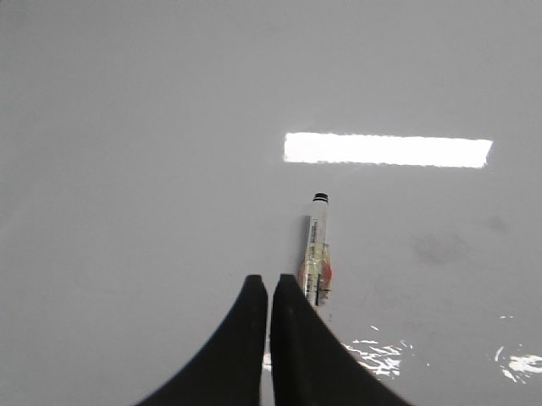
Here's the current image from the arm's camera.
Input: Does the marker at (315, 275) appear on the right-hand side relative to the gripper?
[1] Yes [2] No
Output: 1
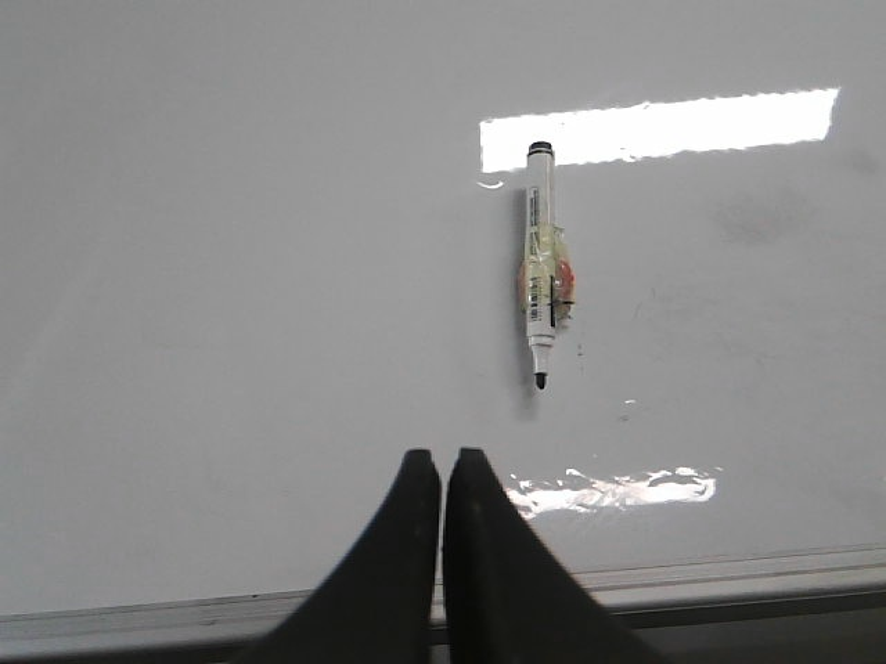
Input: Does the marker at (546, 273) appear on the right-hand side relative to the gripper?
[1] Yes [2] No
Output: 1
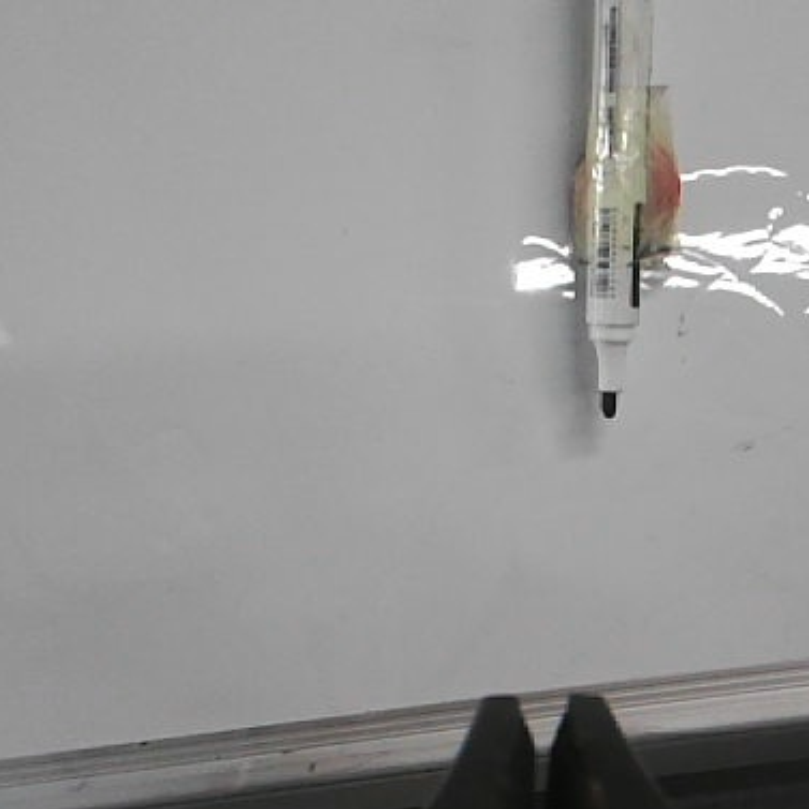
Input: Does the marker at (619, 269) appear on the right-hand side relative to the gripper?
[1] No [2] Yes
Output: 2
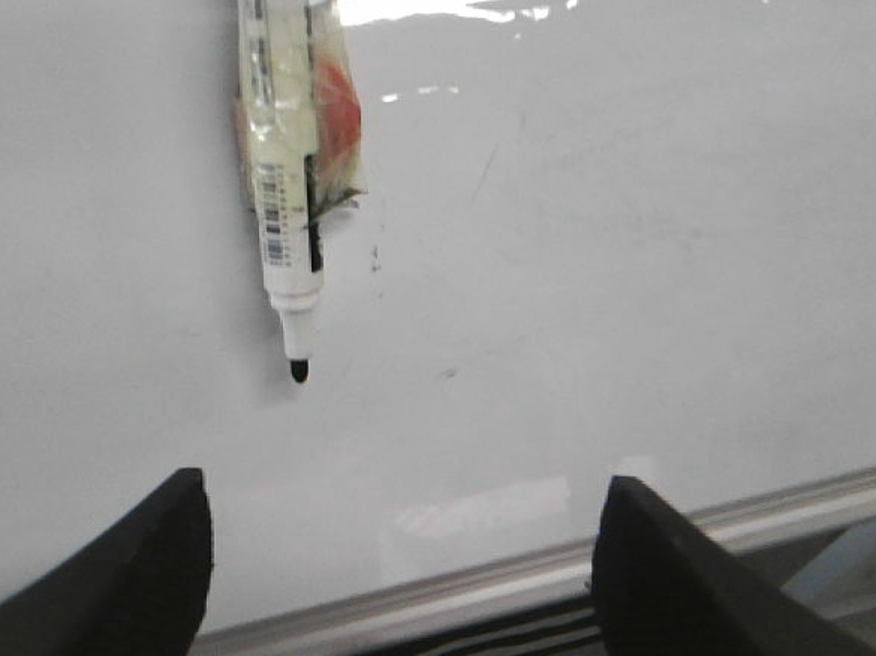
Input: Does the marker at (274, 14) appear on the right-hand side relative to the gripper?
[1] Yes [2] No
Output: 2
